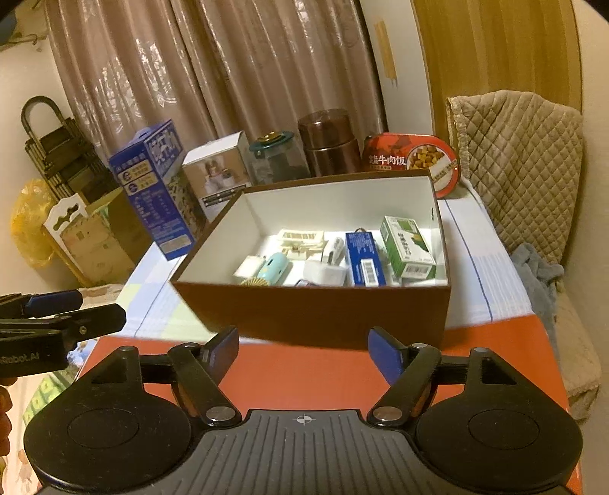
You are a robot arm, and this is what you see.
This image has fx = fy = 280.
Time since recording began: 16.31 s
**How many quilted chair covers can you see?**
One

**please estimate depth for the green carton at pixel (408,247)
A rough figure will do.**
39 centimeters

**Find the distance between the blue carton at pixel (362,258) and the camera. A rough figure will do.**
36 centimeters

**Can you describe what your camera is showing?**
An open box with a white inside and brown outside holds small items on a table covered with a checked cloth and an orange mat, with packages and jars behind it and black gripper parts in the foreground.

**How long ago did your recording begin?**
16.31 s

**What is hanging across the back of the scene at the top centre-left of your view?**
A shiny curtain

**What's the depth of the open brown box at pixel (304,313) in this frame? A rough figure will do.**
31 centimeters

